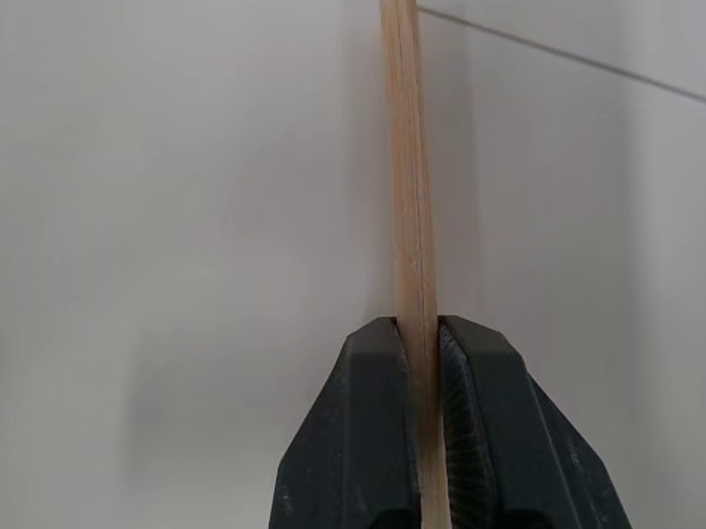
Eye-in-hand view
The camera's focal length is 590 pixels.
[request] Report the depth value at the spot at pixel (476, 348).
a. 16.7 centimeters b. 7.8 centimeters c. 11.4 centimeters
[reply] b
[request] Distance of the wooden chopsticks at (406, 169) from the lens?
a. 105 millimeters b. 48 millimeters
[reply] a
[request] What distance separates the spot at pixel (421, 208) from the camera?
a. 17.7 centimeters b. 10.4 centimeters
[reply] b
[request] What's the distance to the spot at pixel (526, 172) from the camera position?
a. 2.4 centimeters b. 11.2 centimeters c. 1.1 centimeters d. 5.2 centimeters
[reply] b
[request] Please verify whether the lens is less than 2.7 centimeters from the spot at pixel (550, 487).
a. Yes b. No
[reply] b
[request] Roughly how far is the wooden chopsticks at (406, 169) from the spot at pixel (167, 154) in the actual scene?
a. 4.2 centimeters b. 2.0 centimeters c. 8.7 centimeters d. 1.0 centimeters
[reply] a
